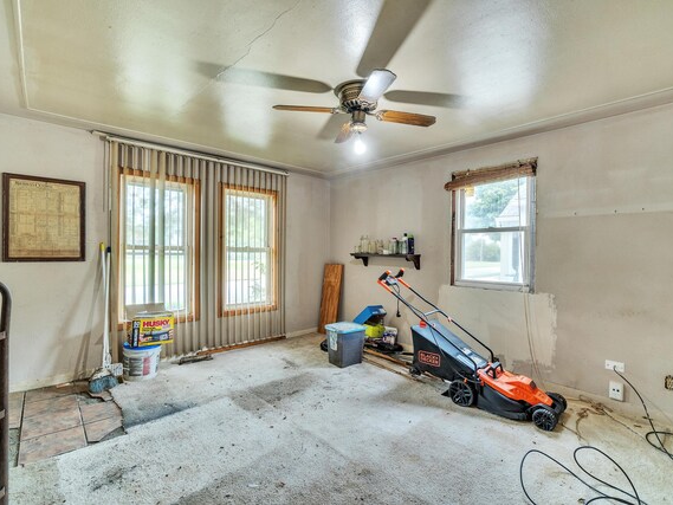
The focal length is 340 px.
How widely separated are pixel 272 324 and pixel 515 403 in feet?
11.3

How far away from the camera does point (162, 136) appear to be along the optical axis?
3786 millimetres

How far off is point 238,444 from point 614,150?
12.9 feet

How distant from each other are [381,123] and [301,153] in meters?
1.39

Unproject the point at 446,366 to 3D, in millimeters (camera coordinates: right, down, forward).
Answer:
(1040, 1068, 3128)

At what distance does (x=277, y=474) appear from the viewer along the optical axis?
82.5 inches

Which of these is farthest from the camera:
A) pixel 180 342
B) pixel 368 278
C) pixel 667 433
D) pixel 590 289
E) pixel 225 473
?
pixel 368 278

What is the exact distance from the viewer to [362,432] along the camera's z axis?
257 centimetres

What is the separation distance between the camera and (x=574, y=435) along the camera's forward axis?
2473mm

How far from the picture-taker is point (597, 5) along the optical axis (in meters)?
1.62

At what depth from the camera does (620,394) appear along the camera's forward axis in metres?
2.82

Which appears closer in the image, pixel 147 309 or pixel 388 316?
pixel 147 309

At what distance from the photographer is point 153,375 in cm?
366

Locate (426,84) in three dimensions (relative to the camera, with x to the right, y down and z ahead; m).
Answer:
(0.66, -1.23, 2.45)

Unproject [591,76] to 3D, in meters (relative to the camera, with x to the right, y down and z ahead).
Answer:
(1.77, -1.22, 2.26)

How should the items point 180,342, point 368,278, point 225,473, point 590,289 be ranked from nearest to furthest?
point 225,473, point 590,289, point 180,342, point 368,278

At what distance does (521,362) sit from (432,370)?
3.36ft

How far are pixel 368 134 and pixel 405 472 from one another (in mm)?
3031

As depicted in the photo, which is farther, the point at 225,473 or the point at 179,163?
the point at 179,163

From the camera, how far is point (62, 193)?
3.51m

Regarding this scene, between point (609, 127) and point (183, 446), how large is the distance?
433 centimetres

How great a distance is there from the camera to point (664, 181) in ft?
8.71

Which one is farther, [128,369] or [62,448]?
[128,369]
